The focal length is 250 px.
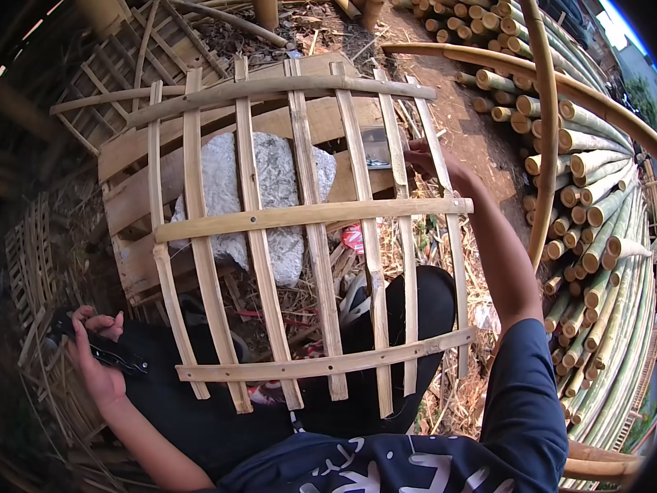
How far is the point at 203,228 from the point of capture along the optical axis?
0.929ft

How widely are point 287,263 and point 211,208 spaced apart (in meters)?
0.123

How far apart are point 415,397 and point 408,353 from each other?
0.110 m

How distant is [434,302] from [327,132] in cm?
34.2

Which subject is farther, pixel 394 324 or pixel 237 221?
pixel 394 324

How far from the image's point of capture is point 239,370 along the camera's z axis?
0.284 meters

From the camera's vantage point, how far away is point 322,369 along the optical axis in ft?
0.983

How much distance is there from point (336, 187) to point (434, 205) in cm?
17.5

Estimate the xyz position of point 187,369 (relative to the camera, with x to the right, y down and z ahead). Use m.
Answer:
(-0.190, 0.166, 0.272)

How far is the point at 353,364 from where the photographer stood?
306mm

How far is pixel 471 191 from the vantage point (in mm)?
351

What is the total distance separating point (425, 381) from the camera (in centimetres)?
35.8

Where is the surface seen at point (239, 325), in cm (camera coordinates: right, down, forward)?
(-26.4, 23.5, 69.1)

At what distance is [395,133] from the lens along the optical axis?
13.52 inches

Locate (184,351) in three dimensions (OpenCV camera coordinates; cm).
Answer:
(-19.3, 14.1, 27.9)

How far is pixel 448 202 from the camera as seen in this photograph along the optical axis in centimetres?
34.4

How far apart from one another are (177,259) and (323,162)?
271 millimetres

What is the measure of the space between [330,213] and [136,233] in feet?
1.189

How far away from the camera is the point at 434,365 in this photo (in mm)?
361
